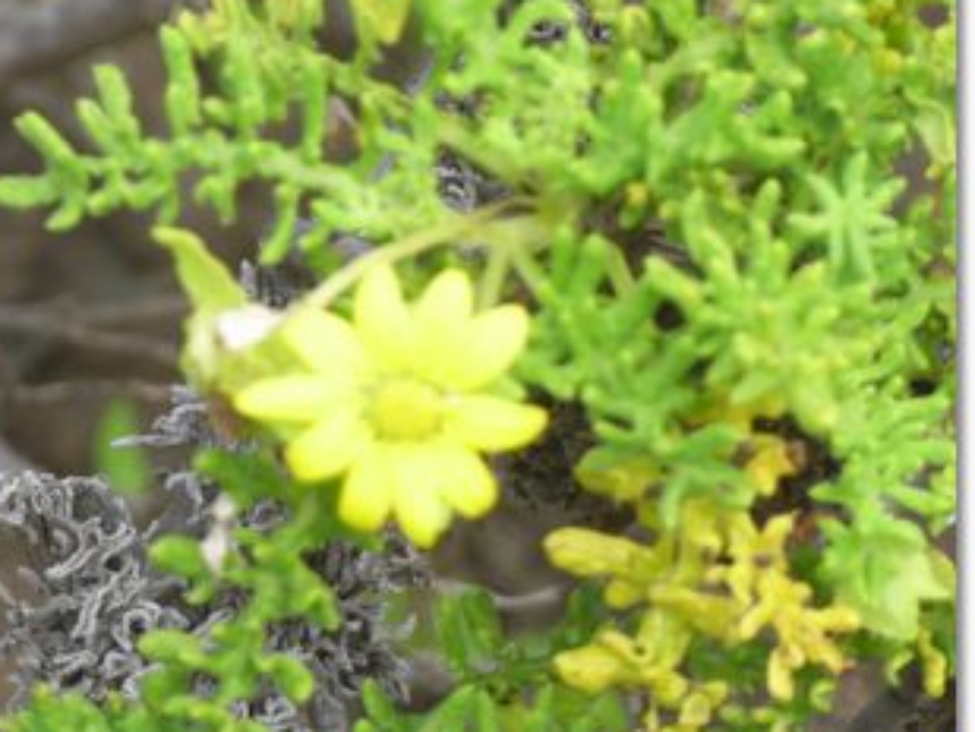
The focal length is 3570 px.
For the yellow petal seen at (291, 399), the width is 0.004 m.
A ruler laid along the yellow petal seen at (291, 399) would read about 0.010 m.
